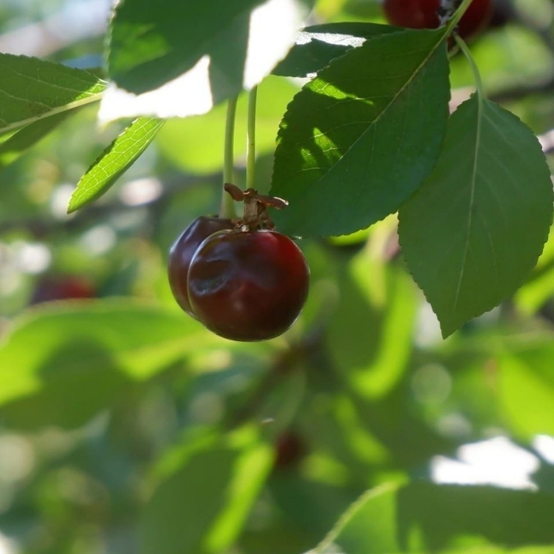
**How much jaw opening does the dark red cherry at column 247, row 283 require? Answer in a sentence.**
The dark red cherry at column 247, row 283 is roughly 17 mm across.

